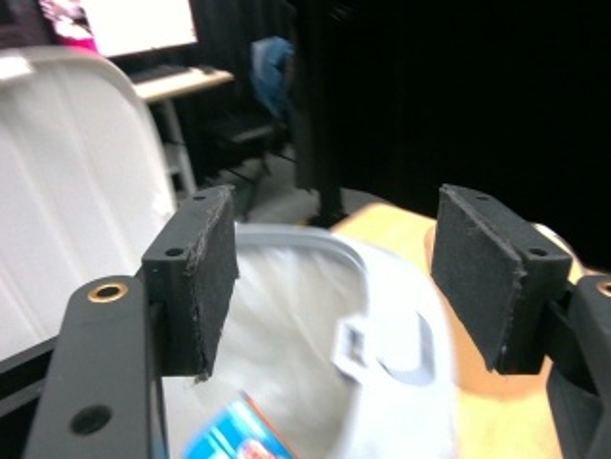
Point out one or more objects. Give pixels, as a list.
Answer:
- colourful packet [231,437]

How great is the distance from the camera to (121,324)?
6.5 centimetres

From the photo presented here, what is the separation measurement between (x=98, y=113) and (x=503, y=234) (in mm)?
198

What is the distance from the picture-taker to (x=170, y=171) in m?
2.151

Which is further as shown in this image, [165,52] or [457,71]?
[165,52]

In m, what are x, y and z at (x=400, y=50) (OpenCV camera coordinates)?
(0.316, -0.598, 1.377)

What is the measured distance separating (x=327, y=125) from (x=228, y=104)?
94.4 centimetres

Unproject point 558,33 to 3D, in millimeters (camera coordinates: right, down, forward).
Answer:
(621, -481, 1005)

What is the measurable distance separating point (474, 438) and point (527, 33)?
3.476ft

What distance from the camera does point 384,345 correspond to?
0.570ft

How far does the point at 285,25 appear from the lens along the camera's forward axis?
2672mm

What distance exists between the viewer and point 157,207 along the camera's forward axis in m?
0.254

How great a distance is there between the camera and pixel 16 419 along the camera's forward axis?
6.3 cm

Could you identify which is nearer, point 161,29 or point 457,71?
point 457,71

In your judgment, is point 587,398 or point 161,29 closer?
point 587,398

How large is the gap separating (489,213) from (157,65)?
2.173 metres

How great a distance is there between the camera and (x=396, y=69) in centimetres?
141.9

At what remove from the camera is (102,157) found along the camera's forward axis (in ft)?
0.686
